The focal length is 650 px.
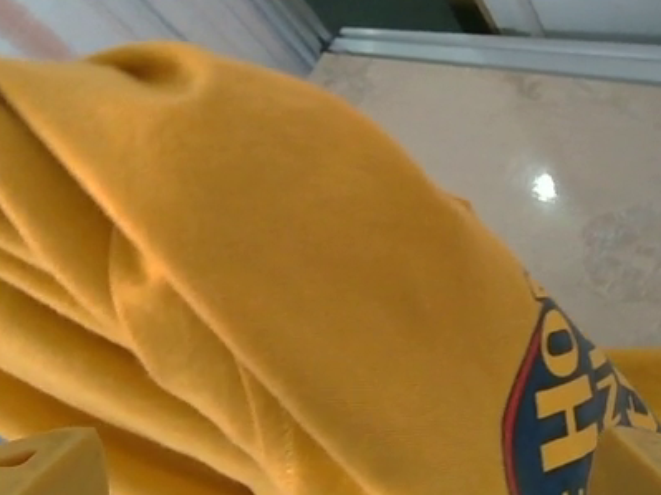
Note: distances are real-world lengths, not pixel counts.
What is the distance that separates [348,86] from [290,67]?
143mm

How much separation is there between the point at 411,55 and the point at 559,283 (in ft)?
1.207

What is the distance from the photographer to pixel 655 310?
1.499 ft

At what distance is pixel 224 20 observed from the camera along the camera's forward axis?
2.695 feet

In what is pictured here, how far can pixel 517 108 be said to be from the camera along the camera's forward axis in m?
0.622

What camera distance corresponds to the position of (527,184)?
1.874 ft

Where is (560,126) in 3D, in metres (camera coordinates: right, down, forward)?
(0.209, -0.110, 0.583)

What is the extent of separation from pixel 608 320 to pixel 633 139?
0.534 ft

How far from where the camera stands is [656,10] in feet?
2.006

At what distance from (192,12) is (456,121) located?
36.4 cm

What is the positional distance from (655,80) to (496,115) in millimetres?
144

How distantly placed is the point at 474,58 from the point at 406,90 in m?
0.082

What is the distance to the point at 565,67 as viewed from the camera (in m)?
0.618

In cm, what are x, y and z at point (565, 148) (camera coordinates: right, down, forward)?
(20.7, -8.8, 56.7)

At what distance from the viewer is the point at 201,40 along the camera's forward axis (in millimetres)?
810

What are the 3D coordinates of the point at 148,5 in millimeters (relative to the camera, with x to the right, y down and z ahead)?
(-213, -283, 755)

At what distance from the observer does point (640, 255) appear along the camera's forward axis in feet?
1.581

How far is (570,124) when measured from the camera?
0.577 m
